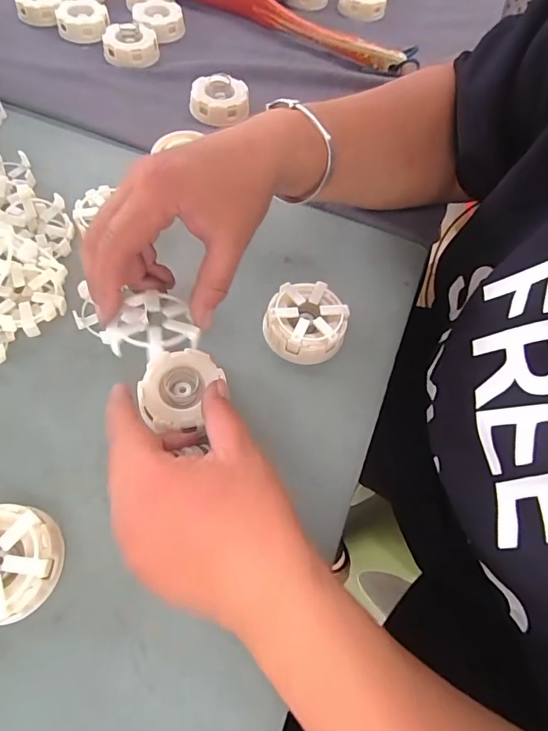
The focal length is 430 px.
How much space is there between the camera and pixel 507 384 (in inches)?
10.80

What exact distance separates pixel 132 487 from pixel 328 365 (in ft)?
0.597

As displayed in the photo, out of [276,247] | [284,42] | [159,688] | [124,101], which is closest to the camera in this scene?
[159,688]

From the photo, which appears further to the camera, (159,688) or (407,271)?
(407,271)

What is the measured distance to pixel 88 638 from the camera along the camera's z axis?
236 mm

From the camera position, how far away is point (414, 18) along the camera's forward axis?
61.0cm

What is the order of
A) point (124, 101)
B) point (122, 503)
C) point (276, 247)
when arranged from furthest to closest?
1. point (124, 101)
2. point (276, 247)
3. point (122, 503)

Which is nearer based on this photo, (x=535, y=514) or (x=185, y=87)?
(x=535, y=514)

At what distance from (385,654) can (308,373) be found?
18.4 centimetres

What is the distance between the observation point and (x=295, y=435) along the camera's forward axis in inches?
12.14

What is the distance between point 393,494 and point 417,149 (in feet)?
1.046

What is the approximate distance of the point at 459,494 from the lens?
287 mm

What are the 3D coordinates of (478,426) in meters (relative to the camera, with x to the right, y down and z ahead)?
(0.125, 0.038, 0.282)

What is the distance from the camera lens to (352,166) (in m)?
0.316

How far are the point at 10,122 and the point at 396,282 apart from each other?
417 millimetres

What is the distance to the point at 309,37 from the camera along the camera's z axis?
0.527 m

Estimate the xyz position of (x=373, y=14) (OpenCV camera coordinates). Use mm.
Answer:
(128, -464, 583)

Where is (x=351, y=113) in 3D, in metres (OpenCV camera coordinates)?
(0.053, -0.177, 0.309)

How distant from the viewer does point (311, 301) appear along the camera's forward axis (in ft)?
1.103

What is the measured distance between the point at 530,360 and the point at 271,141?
0.201 metres

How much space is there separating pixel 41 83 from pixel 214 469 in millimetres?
476

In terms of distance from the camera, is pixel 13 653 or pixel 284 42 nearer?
pixel 13 653

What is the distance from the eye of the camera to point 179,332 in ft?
0.869
